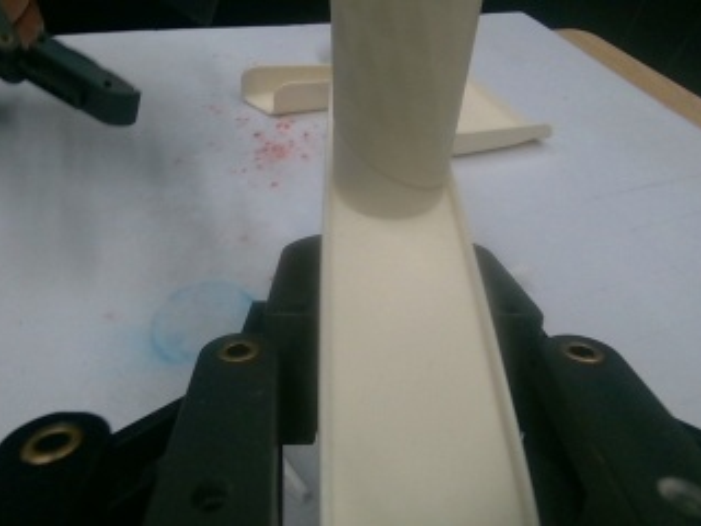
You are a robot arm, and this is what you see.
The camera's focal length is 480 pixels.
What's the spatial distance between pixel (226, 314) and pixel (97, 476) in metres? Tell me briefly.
roughly 0.148 metres
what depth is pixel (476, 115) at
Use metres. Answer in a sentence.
Its depth is about 0.336 metres.
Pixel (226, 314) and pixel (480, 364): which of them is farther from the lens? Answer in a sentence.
Pixel (226, 314) sits farther back.
